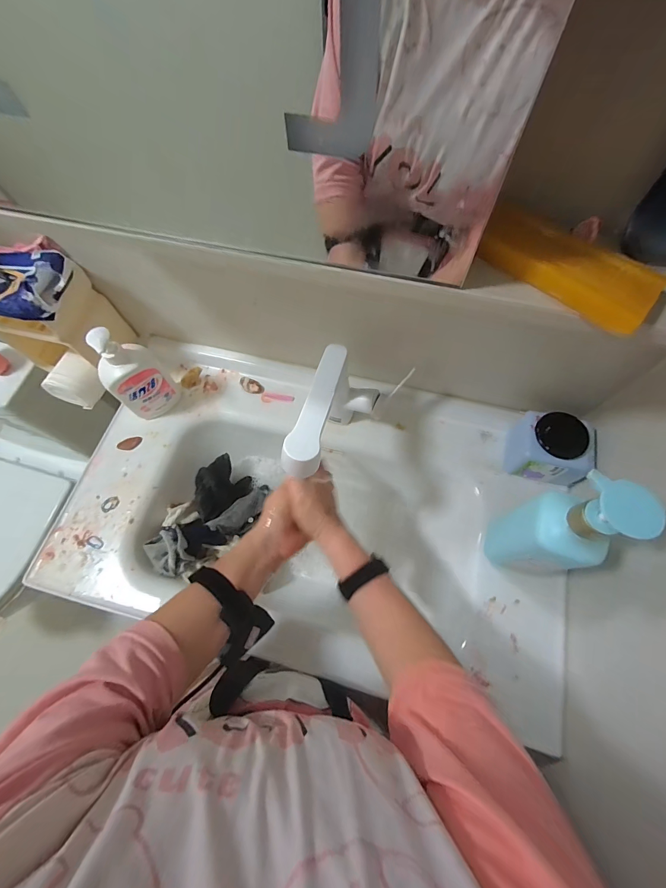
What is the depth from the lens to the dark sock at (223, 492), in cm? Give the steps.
Opposite edges: (200, 517), (250, 478)
Real size across the line of sight: about 12.1 cm
Apparent size = sqrt((250 - 200)^2 + (517 - 478)^2) = 63 px
Focal length: about 350 px
Depth = focal length * real size / apparent size = 350 * 12.1 / 63 = 67.2 cm
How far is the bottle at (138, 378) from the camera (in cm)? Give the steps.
Opposite edges: (88, 331), (169, 411)
Real size across the line of sight: about 18.6 cm
Apparent size = sqrt((169 - 88)^2 + (411 - 331)^2) = 114 px
Depth = focal length * real size / apparent size = 350 * 18.6 / 114 = 57.1 cm
